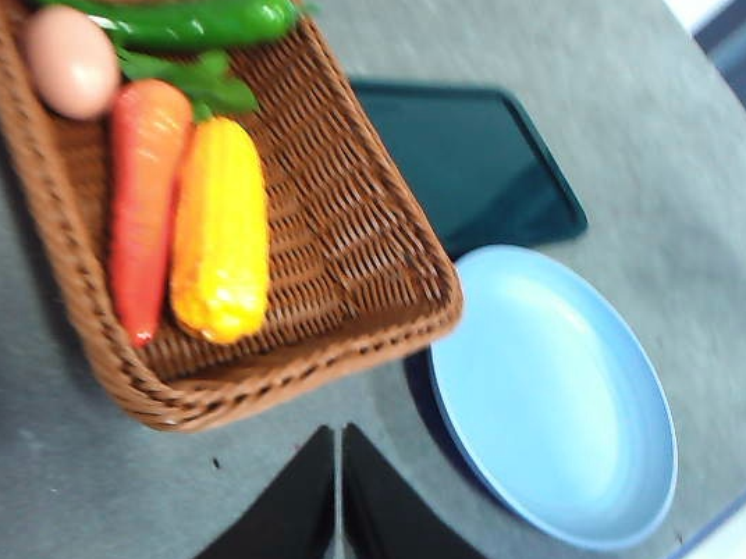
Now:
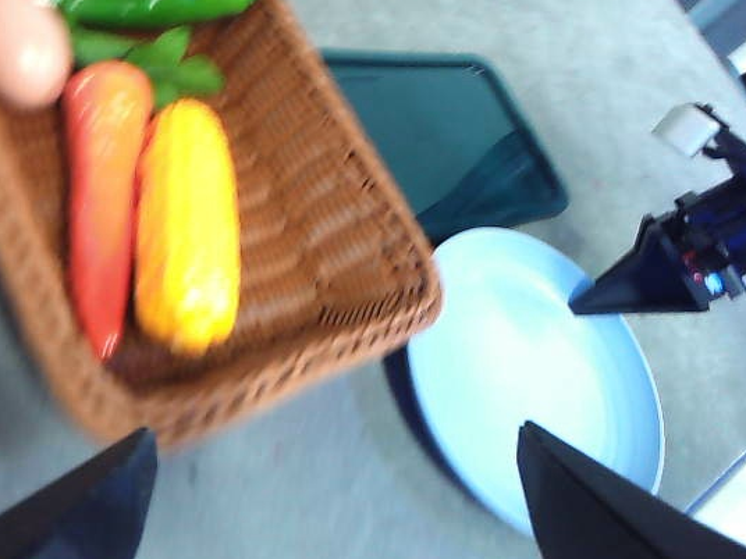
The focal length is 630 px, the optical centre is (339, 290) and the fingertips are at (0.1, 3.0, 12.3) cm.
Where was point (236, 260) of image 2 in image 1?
[265, 264]
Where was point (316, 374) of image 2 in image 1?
[340, 370]
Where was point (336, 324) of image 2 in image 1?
[358, 326]
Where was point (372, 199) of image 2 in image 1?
[394, 213]
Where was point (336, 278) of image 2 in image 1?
[359, 285]
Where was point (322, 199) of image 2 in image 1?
[347, 212]
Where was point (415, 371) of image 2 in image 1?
[436, 378]
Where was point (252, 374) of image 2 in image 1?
[279, 367]
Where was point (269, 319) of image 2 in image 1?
[295, 319]
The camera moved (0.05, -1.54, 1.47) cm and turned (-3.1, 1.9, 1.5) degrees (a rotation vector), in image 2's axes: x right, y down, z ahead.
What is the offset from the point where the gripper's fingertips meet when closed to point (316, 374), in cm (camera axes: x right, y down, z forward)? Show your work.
In image 1: (340, 370)
Lens distortion: small
With the camera's turn undone = (340, 370) rotated by (3.1, -1.9, -1.5) degrees = (321, 336)
Parallax in y = 336 - 374 = -38 px
Pixels from centre = 336 - 290 = 46 px
Depth = (focal length * move down - pixels from centre * move ahead) / parallax = (630 * (-1.54) - 46 * 1.47) / (-38) = (-970.2 - 67.62) / (-38) = -1037.82 / (-38) = 27.3 cm
Right of the camera = (x - centre x) * depth / focal length = (316 - 339) * 27.3 / 630 = -1.0 cm
Down from the camera = (y - centre y) * depth / focal length = (374 - 290) * 27.3 / 630 = 3.6 cm
Offset = (right, down, depth) - fingertips = (-1.0, 3.6, 27.3) - (0.1, 3.0, 12.3) = (-1.1, 0.6, 15.0) cm
Between the fingers? no
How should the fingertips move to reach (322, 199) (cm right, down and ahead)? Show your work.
In image 1: (347, 212)
Lens distortion: small
With the camera's turn undone = (347, 212) rotated by (3.1, -1.9, -1.5) degrees = (324, 177)
Parallax in y = 177 - 199 = -22 px
Pixels from centre = 177 - 290 = -113 px
Depth = (focal length * move down - pixels from centre * move ahead) / parallax = (630 * (-1.54) - (-113) * 1.47) / (-22) = (-970.2 - (-166.11)) / (-22) = -804.09 / (-22) = 36.5 cm
Right of the camera = (x - centre x) * depth / focal length = (322 - 339) * 36.5 / 630 = -1.0 cm
Down from the camera = (y - centre y) * depth / focal length = (199 - 290) * 36.5 / 630 = -5.3 cm
Offset = (right, down, depth) - fingertips = (-1.0, -5.3, 36.5) - (0.1, 3.0, 12.3) = (-1.1, -8.3, 24.2) cm
Between the fingers? no
